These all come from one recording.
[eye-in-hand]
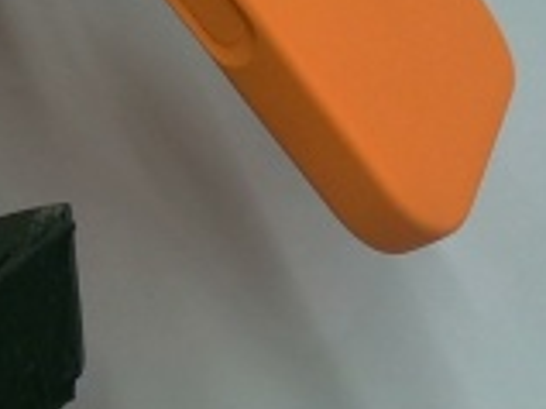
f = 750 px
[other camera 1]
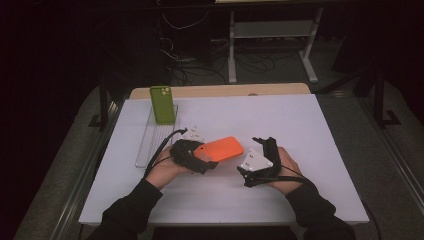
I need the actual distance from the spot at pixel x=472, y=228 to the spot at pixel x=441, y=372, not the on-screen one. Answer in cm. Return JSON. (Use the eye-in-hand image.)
{"value_cm": 5.4}
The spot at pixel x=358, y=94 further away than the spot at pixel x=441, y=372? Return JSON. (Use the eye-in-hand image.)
{"value": false}
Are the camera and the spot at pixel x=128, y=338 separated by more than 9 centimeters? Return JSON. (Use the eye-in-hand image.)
{"value": true}
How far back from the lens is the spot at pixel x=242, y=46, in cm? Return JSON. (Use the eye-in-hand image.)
{"value_cm": 9.9}
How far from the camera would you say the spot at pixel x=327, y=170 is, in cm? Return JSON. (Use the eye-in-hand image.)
{"value_cm": 10.5}
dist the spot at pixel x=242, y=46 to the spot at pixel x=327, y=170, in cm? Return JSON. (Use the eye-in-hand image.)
{"value_cm": 2.1}
